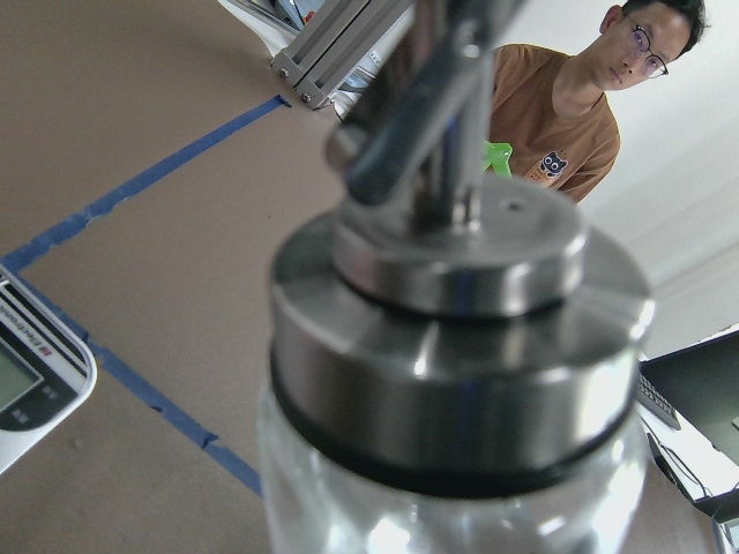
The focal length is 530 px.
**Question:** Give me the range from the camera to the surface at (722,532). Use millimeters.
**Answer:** 764

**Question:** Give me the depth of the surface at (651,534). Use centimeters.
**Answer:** 59.8

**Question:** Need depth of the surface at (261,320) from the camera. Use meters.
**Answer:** 0.351

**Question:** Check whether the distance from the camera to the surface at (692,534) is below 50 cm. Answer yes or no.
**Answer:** no

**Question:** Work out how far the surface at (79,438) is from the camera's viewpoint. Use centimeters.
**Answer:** 23.2

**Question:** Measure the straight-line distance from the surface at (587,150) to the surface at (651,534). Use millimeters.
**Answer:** 1056

